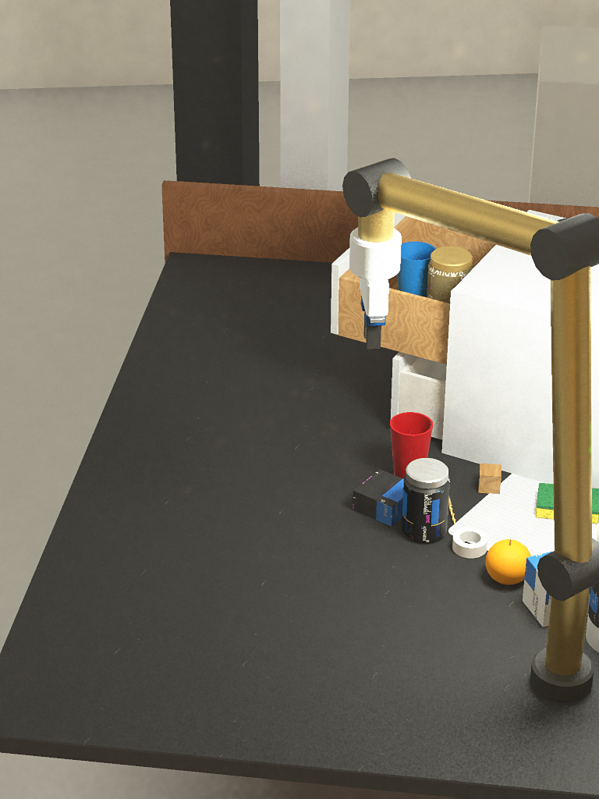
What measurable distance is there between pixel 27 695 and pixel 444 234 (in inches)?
43.77

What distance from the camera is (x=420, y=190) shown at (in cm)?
224.8

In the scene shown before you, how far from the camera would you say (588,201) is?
4.609 m

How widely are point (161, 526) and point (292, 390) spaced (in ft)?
1.435

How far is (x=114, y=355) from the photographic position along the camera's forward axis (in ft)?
14.246

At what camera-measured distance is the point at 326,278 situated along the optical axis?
3.342m

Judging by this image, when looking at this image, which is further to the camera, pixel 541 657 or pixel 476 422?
pixel 476 422

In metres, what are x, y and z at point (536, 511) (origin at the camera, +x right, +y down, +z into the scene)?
(0.362, 0.171, 2.686)

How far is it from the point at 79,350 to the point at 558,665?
226.6 centimetres

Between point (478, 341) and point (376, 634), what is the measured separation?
51.1 centimetres

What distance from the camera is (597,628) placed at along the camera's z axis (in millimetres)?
2414

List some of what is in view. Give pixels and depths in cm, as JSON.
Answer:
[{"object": "cube", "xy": [490, 478], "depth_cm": 273.1}, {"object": "jar", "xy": [425, 500], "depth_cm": 259.1}]

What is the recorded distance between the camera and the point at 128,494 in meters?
2.743

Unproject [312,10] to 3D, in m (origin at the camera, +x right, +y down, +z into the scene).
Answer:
(0.025, -0.770, 3.483)

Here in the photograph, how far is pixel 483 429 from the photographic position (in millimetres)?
2778

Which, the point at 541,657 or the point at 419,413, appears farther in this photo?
the point at 419,413

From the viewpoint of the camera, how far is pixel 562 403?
214.3 cm

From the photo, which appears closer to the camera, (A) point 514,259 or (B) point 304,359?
(A) point 514,259
